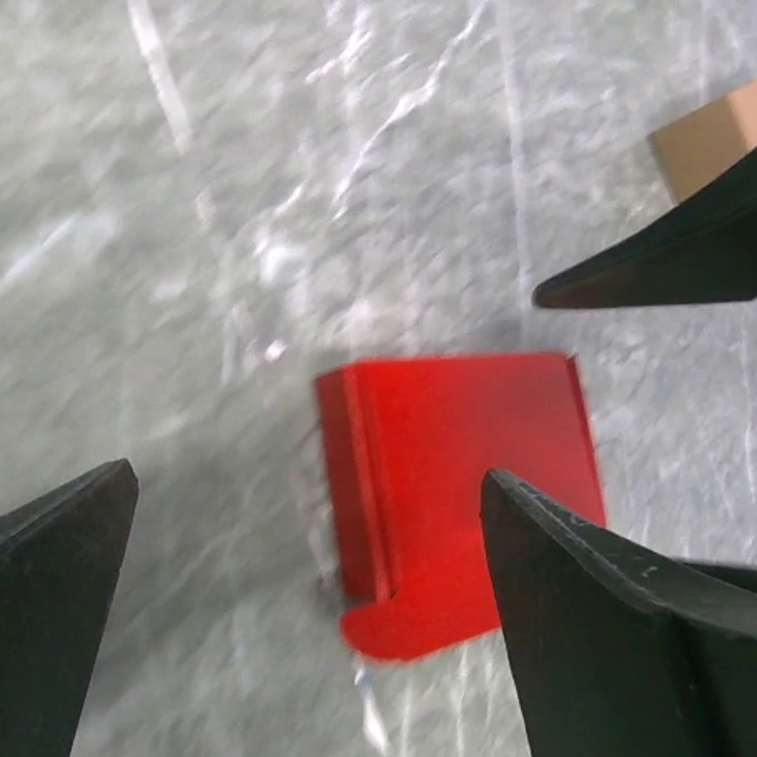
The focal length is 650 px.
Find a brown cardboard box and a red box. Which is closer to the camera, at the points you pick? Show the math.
Brown cardboard box: at (707, 140), depth ≈ 39.7 cm
Red box: at (416, 428), depth ≈ 23.5 cm
Comparison: 23.5 < 39.7
Closer: red box
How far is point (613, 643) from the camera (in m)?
0.079
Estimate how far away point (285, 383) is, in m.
0.237
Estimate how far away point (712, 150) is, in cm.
39.7
